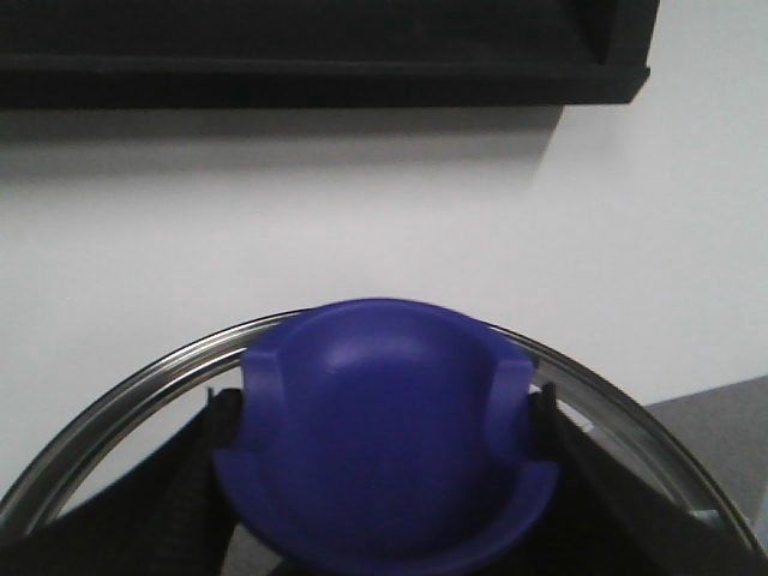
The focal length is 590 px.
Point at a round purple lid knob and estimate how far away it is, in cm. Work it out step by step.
Position in the image: (379, 459)
Opposite edges: (237, 438), (528, 438)
Size in pixels = 528 - 237 = 291 px
True size ~ 5.3 cm
Depth = focal length * true size / size in pixels = 590 * 5.3 / 291 = 10.7 cm
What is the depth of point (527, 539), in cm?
10.1
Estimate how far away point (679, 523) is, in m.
0.074
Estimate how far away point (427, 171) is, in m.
0.427
